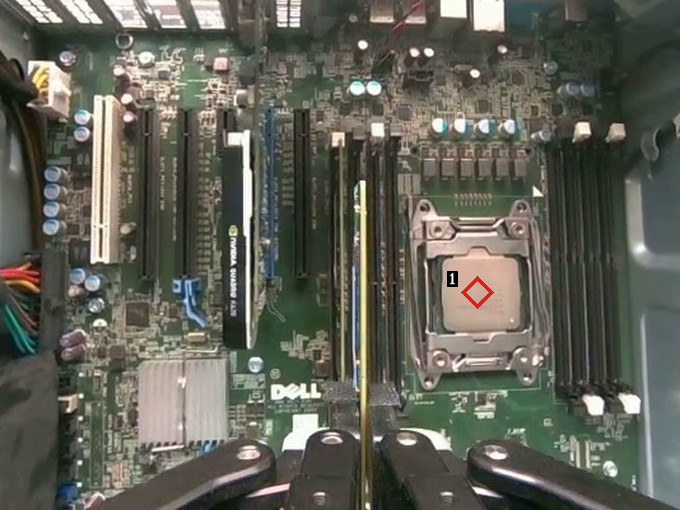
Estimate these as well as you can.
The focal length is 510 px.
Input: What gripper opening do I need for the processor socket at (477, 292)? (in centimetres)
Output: About 4.4 centimeters.
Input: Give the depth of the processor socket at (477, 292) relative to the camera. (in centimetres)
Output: About 27.2 centimeters.
